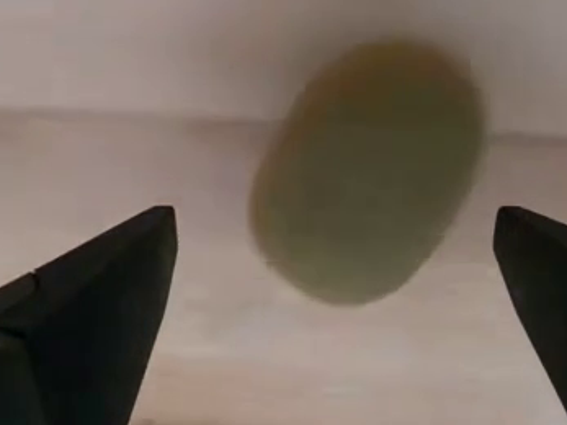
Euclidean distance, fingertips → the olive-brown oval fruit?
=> 6.2 centimeters
